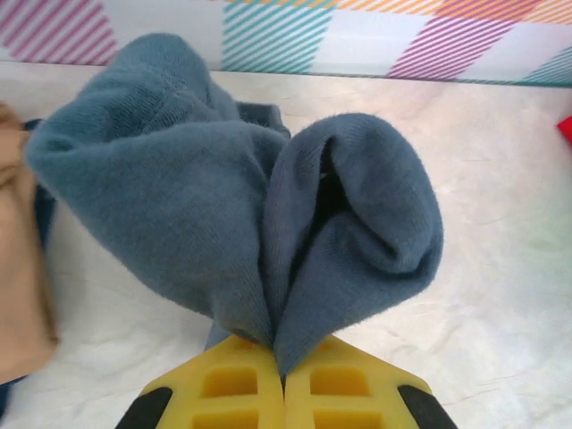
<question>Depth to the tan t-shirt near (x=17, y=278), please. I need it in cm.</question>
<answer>Roughly 21.5 cm.</answer>
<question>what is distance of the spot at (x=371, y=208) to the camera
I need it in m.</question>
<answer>Estimated at 0.068 m.</answer>
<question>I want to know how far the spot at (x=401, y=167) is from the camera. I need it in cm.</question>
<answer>Somewhere near 6.4 cm.</answer>
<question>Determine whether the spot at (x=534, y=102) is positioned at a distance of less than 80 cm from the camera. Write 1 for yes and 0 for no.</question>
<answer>1</answer>
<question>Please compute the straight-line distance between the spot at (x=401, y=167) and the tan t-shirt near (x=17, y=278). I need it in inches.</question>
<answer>Just about 9.6 in.</answer>
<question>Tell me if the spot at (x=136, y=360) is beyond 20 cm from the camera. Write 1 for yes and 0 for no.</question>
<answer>1</answer>
